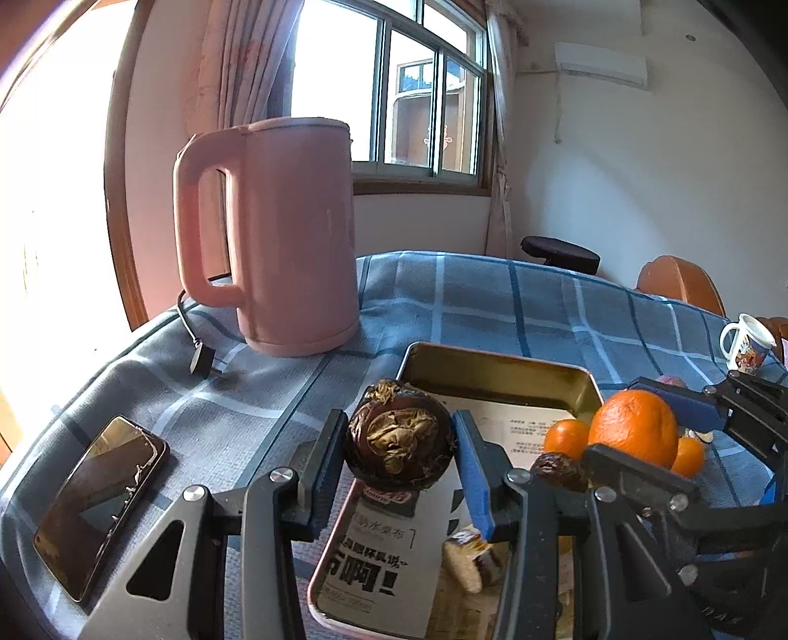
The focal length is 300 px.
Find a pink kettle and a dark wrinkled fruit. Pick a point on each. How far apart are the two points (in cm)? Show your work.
Pink kettle: pixel (291, 236), depth ≈ 24.5 cm
Dark wrinkled fruit: pixel (400, 445), depth ≈ 9.7 cm
Gap across the image ≈ 15.7 cm
Depth gap = 24.5 - 9.7 = 14.8 cm
Distance = √(gap across the image² + depth gap²) = √(15.7² + 14.8²) = 21.6 cm
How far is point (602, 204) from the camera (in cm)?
186.1
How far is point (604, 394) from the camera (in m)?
0.251
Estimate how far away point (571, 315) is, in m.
0.361
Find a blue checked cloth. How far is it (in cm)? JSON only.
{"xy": [236, 425], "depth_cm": 19.9}
